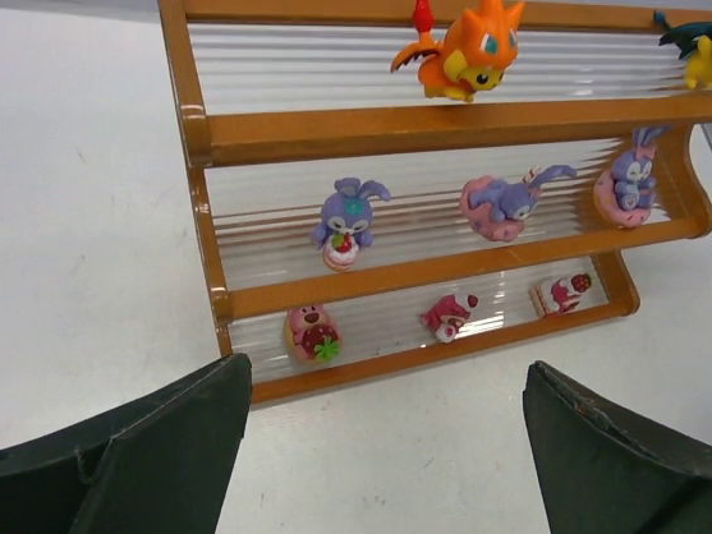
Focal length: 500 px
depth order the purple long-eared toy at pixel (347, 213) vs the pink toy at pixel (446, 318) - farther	pink toy
